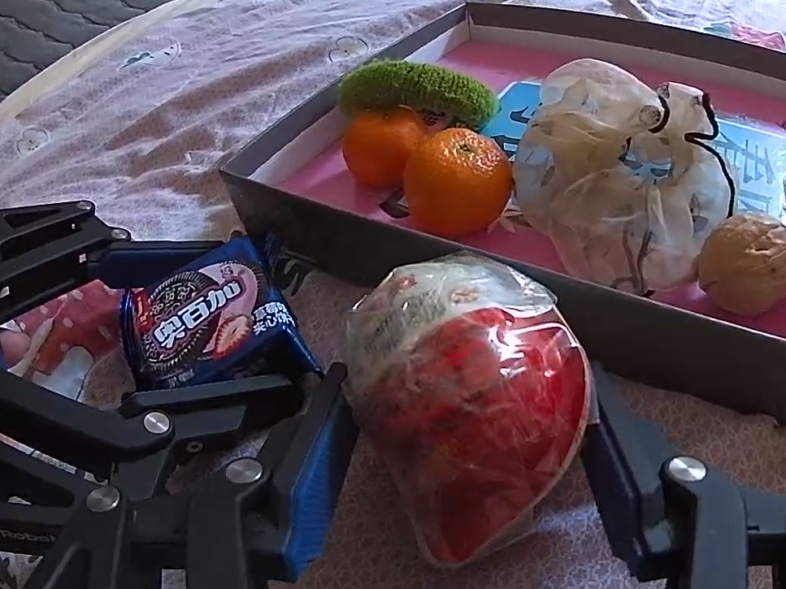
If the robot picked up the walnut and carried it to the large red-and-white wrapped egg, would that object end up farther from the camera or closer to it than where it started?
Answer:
closer
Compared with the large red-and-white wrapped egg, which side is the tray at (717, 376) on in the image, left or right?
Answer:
right
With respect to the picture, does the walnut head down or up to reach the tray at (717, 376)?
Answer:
down
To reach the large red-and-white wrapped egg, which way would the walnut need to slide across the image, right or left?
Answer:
left
